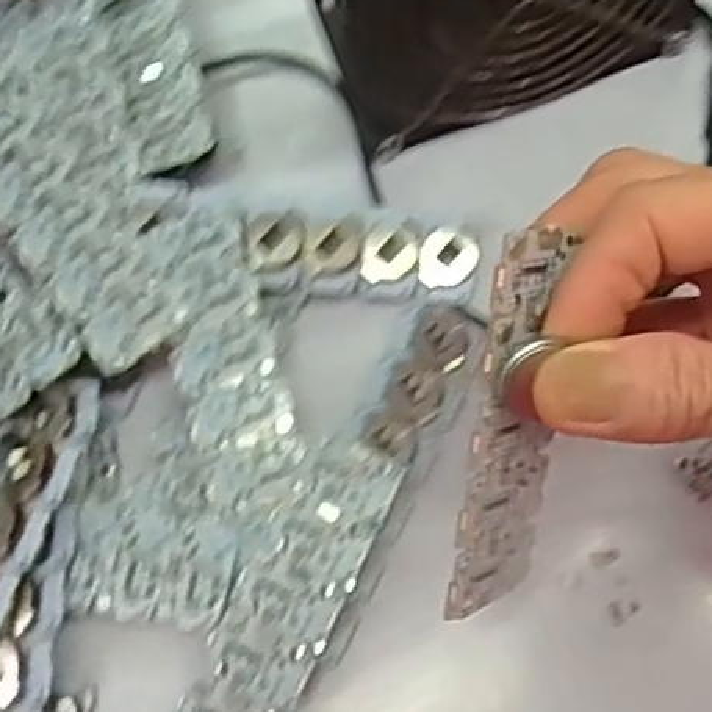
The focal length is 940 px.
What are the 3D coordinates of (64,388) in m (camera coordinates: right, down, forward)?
(-0.084, 0.009, 0.296)

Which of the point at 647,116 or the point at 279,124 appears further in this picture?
the point at 279,124

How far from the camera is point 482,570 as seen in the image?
21.2 cm

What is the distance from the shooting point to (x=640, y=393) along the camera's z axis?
0.585ft

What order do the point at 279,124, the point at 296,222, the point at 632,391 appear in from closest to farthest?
the point at 632,391 → the point at 296,222 → the point at 279,124

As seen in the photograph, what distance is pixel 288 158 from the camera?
1.080 feet

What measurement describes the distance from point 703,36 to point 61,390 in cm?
23.7

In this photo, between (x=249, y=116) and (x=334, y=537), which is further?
(x=249, y=116)

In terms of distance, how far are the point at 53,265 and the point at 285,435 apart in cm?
8.6

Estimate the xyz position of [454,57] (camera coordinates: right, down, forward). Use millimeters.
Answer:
(30, -90, 276)

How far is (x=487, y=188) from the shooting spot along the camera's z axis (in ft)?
0.982

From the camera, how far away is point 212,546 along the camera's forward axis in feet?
0.906

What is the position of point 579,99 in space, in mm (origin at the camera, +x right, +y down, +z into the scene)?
(76, -87, 307)

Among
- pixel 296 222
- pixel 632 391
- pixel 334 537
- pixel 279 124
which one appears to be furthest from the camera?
pixel 279 124

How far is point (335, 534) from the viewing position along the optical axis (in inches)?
10.39

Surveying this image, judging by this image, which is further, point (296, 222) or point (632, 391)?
point (296, 222)

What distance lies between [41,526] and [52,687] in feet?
0.144

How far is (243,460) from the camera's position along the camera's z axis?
0.279 meters

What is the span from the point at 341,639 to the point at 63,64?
196 millimetres

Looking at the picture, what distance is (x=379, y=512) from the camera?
263mm

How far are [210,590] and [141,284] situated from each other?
91 mm

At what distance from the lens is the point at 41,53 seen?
0.311 meters

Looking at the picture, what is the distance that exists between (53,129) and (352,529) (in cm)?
15.3
